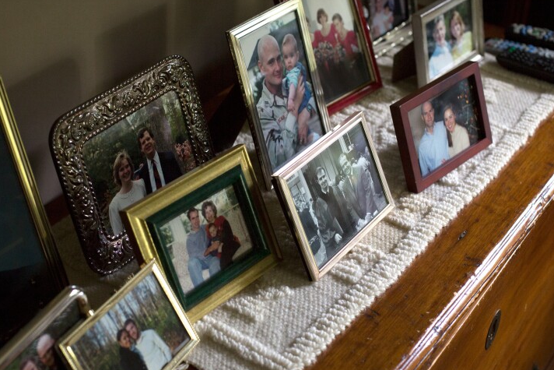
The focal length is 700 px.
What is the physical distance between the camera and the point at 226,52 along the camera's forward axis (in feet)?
3.59

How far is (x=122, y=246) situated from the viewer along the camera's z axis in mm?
792

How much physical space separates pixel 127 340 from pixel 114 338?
15mm

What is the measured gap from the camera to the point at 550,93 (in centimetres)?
114

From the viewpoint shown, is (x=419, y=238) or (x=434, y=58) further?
(x=434, y=58)

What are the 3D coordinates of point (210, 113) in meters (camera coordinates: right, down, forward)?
(-0.10, -0.10, 1.00)

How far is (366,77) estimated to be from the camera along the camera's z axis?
1122mm

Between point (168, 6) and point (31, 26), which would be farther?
point (168, 6)

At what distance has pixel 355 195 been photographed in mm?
845

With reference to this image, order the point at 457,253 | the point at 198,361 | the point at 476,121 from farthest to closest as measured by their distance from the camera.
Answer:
the point at 476,121, the point at 457,253, the point at 198,361

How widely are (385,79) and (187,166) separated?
47cm

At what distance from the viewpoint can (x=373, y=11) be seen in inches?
47.2

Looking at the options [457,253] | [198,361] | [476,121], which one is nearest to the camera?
[198,361]

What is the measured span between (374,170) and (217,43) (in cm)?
35

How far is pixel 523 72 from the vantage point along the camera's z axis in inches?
46.4

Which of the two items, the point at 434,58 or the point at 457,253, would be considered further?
the point at 434,58

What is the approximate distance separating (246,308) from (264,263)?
6 cm

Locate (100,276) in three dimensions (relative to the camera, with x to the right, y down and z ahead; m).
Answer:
(-0.20, 0.10, 0.79)

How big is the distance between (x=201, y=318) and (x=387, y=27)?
2.33 feet

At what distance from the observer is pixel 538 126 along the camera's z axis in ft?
3.48

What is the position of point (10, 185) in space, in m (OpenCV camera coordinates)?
(-0.25, 0.00, 0.65)

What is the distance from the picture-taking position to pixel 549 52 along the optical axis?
1.20 metres

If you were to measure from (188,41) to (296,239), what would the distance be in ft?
1.30
